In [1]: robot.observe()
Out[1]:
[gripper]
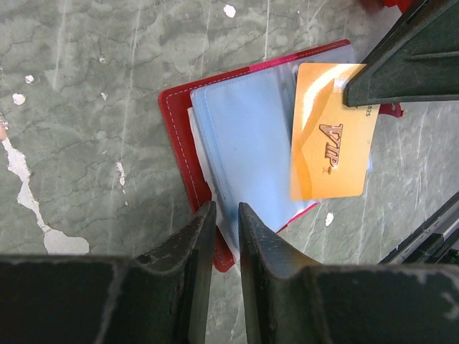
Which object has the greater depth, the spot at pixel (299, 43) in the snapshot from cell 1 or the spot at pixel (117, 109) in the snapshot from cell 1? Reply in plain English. The spot at pixel (299, 43) in the snapshot from cell 1, by depth.
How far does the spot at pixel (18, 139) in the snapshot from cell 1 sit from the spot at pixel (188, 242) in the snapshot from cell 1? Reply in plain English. Roughly 0.079 m in a straight line.
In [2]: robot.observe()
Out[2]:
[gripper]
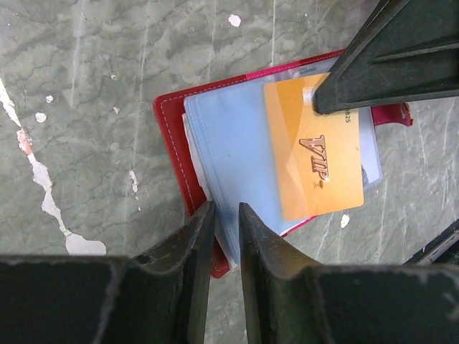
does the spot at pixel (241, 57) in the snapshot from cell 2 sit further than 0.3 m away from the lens No
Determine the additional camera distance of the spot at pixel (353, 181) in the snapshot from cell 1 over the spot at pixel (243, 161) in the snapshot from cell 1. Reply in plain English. It's 0.035 m deeper.
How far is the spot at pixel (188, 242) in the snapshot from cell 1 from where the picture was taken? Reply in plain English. The spot at pixel (188, 242) in the snapshot from cell 1 sits about 0.090 m away.
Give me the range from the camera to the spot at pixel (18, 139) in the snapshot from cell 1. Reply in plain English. About 0.107 m from the camera.
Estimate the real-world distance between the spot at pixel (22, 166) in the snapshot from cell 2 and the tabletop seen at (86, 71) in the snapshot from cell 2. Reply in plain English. ~0.049 m
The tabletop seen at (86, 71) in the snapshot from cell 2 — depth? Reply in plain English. Depth: 0.125 m.
